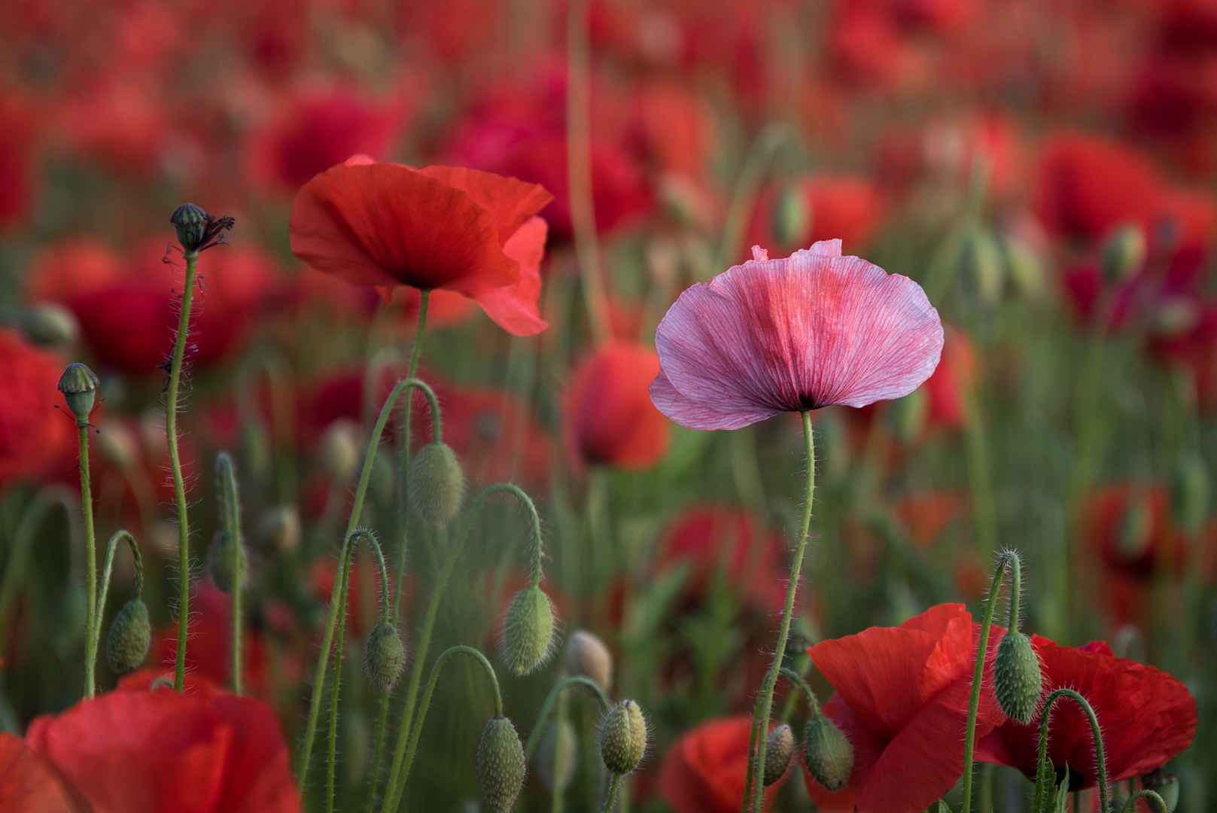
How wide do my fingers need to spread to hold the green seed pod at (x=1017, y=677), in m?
Approximately 0.010 m.

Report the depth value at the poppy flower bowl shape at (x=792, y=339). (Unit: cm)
The camera is 35.3 cm from the poppy flower bowl shape at (x=792, y=339).

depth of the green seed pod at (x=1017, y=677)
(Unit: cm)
Roughly 34.7 cm.

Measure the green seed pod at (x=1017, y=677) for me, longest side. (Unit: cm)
It's about 2.1 cm long.

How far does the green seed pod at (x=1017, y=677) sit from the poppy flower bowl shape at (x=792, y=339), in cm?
Somewhere around 8.7 cm.

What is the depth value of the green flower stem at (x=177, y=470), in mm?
It's about 360 mm away.

